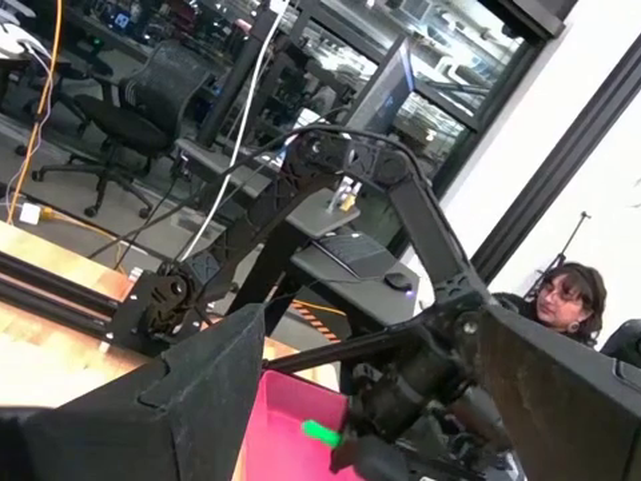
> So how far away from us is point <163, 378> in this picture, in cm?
6.6 cm.
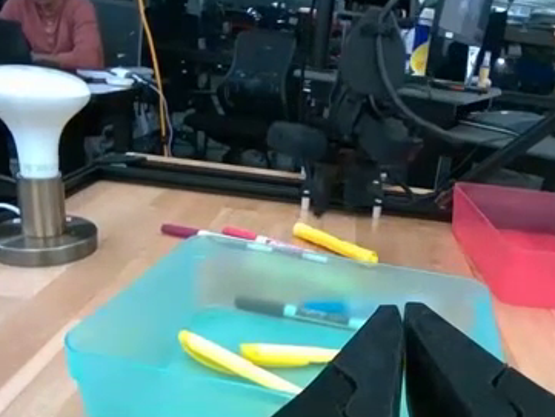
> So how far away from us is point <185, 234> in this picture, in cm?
61.7 cm.
